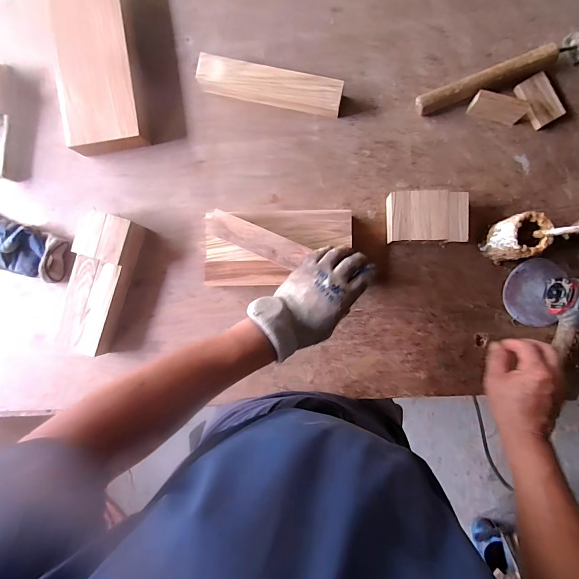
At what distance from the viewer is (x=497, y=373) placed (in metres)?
0.459

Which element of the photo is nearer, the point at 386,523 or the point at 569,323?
the point at 386,523

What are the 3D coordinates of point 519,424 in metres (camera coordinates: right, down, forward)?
(0.294, 0.172, 0.406)

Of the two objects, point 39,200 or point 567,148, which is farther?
point 39,200

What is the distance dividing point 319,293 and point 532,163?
46.8 cm

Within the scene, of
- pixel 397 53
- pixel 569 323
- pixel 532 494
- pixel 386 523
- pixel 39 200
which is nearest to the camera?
pixel 386 523

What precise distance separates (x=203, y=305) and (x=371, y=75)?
51.3 cm

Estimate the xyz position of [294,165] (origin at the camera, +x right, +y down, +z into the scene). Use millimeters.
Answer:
(10, -225, 600)

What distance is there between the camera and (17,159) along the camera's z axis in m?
0.647

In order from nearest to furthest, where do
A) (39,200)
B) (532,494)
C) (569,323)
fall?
(532,494), (569,323), (39,200)

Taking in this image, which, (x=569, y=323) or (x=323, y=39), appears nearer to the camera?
(x=569, y=323)

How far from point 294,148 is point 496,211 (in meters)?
0.374

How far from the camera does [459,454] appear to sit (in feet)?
4.203

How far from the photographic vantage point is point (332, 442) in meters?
0.297

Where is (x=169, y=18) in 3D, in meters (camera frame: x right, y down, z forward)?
(-0.216, -0.488, 0.606)

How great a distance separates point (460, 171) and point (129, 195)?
609 millimetres

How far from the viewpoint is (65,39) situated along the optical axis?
23.26 inches

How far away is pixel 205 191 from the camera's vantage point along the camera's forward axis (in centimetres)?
62.4

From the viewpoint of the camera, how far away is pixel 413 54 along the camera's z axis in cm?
56.0

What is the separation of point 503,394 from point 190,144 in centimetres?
65.5

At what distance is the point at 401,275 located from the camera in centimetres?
58.1

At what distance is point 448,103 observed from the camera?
557 mm

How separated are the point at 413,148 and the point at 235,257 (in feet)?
1.209
